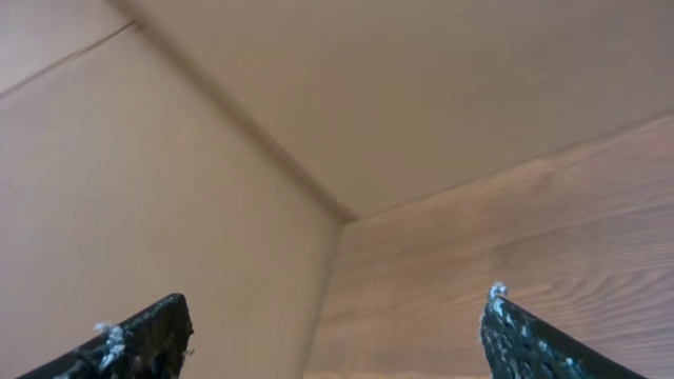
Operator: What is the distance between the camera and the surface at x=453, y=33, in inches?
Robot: It's about 20.6 in away.
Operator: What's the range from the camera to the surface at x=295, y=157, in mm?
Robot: 823 mm from the camera.
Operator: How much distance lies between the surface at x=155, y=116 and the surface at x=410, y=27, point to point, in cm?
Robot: About 47.8 cm, straight-line.
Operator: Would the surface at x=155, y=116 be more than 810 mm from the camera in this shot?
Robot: no
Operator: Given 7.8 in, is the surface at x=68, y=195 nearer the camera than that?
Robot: no
